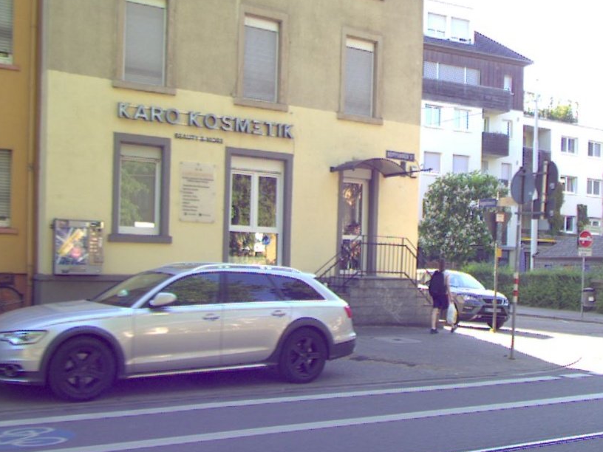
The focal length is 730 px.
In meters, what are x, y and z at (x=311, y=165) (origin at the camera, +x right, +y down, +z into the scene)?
(0.22, -1.33, 17.02)

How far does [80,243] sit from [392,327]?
637 cm

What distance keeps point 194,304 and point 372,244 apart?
966 centimetres

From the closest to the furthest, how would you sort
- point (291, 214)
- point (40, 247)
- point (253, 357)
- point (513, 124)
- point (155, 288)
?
1. point (155, 288)
2. point (253, 357)
3. point (40, 247)
4. point (291, 214)
5. point (513, 124)

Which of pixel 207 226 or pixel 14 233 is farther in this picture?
pixel 207 226

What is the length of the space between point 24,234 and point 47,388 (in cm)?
696

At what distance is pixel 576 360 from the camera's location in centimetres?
1184

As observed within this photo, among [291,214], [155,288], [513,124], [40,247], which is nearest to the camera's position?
[155,288]

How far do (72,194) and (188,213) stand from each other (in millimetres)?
2449

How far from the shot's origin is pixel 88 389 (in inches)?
321

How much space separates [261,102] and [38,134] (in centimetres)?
482

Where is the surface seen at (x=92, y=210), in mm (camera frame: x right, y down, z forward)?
(-4135, -288, 14441)

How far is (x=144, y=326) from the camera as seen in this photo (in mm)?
8372

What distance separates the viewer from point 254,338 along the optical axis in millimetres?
9259

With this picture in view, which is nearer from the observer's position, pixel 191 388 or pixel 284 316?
pixel 191 388

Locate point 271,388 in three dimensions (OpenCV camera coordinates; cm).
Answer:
(-37, 192, 887)

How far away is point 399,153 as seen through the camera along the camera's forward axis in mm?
18366

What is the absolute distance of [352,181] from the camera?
20.8 meters

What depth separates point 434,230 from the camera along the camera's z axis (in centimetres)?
3869

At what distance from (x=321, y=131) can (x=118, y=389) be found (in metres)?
10.0

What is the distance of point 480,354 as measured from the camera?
12047mm

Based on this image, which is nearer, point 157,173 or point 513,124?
point 157,173

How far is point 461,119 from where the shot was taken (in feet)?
157
